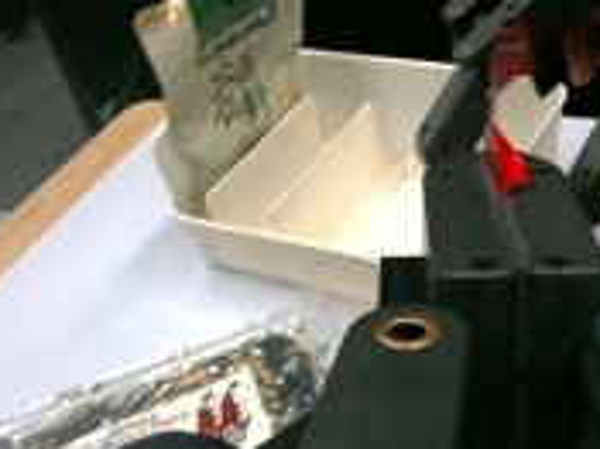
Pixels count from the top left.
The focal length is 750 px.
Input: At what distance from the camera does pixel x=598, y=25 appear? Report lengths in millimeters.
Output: 282 mm.
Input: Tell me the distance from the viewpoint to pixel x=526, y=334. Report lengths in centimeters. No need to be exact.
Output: 8 cm.
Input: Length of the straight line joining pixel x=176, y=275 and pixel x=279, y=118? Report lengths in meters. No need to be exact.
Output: 0.13 m.
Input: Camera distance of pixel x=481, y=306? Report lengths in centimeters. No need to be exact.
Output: 8 cm.
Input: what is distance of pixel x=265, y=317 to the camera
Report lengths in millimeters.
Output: 458 mm.
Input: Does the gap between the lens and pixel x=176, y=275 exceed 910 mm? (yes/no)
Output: No.
